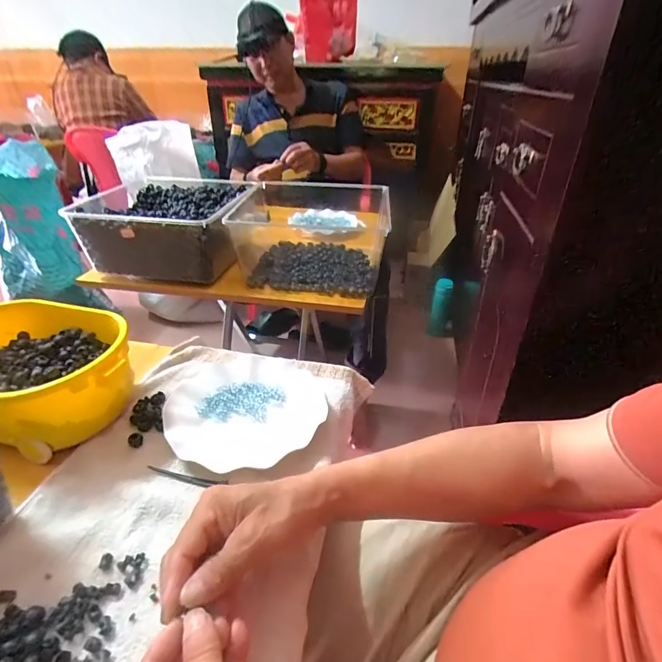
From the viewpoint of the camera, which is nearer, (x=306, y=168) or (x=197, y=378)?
(x=197, y=378)

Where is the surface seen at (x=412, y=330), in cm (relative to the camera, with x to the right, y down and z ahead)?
(32.7, -0.3, 164.2)

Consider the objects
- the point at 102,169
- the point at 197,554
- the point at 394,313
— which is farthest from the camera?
the point at 102,169

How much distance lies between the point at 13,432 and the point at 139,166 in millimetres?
1168

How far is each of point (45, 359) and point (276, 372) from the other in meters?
0.276

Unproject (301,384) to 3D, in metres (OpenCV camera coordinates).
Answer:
(-0.039, 0.072, 0.545)

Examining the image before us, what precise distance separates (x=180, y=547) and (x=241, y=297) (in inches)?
21.86

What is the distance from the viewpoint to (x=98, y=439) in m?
0.464

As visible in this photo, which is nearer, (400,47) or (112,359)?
(112,359)

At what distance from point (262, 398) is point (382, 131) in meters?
1.559

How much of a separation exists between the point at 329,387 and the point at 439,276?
45.32 inches

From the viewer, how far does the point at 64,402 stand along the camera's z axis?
0.411 m

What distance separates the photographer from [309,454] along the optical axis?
0.443 m

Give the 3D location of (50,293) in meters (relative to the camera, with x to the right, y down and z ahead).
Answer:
(-1.005, -0.135, 1.456)

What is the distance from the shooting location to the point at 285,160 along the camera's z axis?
1255 mm

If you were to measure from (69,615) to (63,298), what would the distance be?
4.686 feet

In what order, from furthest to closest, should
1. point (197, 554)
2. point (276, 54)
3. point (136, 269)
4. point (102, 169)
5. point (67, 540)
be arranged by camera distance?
point (102, 169) → point (276, 54) → point (136, 269) → point (67, 540) → point (197, 554)

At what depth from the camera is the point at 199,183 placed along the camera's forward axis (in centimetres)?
95.9

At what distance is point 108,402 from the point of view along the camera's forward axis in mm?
449

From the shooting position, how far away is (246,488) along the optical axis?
320 mm

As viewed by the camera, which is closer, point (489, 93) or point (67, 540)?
point (67, 540)

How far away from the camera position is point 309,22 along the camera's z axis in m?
1.484

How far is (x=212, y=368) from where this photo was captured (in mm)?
568
